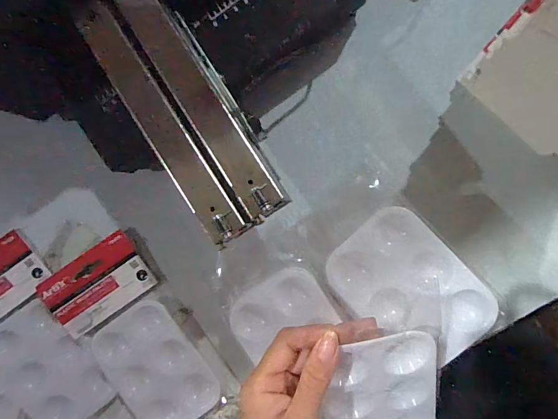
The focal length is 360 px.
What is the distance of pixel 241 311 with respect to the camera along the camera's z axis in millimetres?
314

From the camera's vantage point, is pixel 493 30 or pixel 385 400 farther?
pixel 493 30

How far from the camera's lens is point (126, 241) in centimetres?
35.8

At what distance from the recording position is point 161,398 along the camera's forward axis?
0.349 m

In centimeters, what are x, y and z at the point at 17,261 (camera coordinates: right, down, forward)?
(-25.9, 5.2, 36.4)

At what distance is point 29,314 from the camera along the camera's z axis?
1.180ft

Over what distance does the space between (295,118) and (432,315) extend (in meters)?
0.206

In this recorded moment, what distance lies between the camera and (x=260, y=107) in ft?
1.084

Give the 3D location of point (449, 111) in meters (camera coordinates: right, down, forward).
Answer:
(0.152, -0.086, 0.324)

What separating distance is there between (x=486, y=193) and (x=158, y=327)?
335 mm

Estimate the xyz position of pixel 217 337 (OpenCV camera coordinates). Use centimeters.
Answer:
(-6.0, 12.7, 35.1)

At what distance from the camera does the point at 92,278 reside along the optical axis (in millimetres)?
358

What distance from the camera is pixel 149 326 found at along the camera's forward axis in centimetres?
35.5

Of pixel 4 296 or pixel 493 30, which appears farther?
pixel 4 296

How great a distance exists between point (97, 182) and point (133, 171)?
4.2 cm

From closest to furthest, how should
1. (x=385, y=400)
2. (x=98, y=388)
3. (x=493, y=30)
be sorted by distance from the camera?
(x=385, y=400)
(x=493, y=30)
(x=98, y=388)

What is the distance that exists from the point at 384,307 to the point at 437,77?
207 mm

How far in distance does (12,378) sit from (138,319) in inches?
5.28

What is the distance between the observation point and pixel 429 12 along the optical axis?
1.065ft

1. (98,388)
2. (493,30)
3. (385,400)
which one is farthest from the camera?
(98,388)

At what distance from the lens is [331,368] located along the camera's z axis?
0.219 meters

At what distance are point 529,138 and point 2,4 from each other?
424 millimetres

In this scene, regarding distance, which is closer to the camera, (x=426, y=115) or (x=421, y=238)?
(x=421, y=238)
